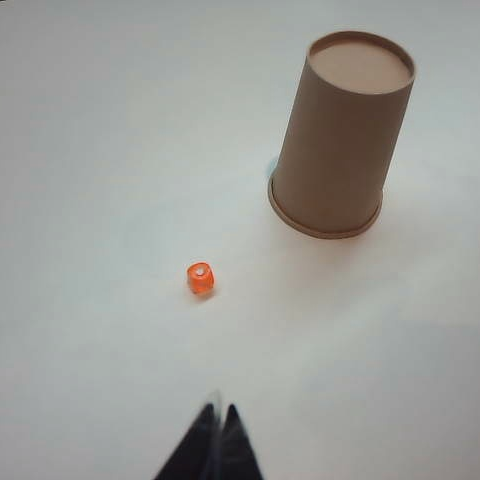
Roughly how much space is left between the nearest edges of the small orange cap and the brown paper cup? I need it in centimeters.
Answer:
6.0 centimeters
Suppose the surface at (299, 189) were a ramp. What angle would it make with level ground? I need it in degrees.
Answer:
84°
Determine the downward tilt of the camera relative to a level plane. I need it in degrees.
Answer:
53°
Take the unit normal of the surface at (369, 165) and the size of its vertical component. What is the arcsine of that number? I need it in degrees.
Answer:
4°
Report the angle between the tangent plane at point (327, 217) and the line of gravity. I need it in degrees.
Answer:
7°
